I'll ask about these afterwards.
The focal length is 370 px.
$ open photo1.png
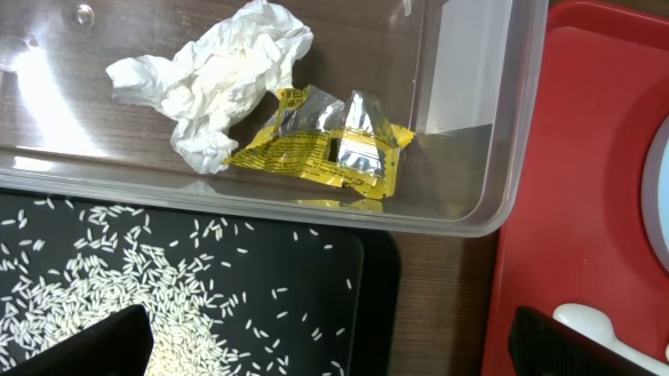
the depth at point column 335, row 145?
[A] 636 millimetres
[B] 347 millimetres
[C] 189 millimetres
C
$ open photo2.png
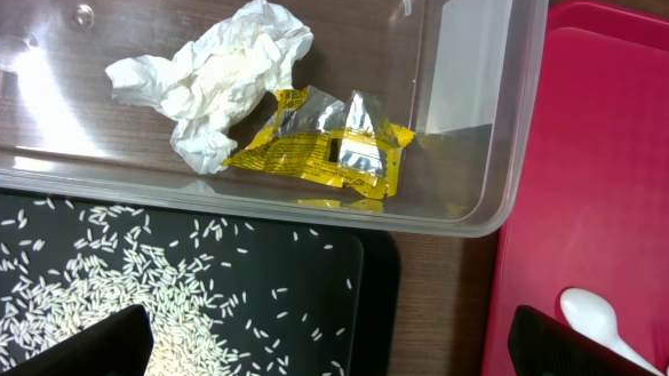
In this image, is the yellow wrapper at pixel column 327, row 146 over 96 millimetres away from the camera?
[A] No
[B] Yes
B
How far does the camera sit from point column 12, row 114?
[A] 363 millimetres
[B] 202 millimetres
B
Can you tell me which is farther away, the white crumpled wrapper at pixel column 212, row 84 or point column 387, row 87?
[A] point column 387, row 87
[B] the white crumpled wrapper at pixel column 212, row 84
A
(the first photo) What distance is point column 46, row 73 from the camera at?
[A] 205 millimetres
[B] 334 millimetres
A
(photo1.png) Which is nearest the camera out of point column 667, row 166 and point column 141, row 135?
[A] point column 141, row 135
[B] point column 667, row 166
A
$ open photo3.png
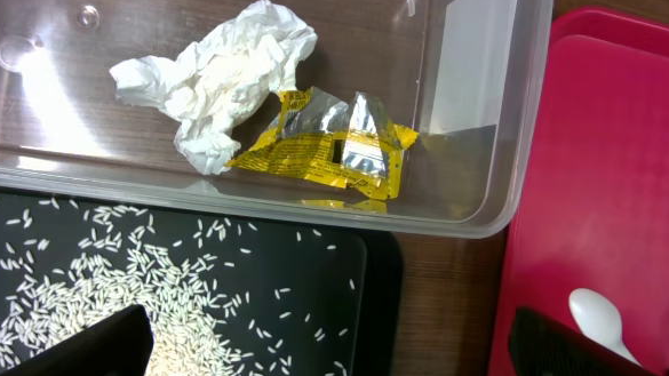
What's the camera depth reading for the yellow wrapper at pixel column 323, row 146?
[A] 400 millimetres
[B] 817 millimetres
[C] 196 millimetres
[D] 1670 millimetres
C
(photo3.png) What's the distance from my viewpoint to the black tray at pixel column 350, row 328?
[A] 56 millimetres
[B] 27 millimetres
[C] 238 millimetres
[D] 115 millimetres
C
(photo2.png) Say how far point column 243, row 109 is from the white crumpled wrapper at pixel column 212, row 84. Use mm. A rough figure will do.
20 millimetres
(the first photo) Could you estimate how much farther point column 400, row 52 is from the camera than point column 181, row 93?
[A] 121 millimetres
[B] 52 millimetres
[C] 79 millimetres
B
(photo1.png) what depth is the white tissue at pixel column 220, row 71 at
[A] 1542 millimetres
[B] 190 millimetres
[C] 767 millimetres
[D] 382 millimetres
B
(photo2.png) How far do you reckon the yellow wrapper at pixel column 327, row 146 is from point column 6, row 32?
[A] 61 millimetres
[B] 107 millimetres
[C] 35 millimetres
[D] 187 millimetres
D
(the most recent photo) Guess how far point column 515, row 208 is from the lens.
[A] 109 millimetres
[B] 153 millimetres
B
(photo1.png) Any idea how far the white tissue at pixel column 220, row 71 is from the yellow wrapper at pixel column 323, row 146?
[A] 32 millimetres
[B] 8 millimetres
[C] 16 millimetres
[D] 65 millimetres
D
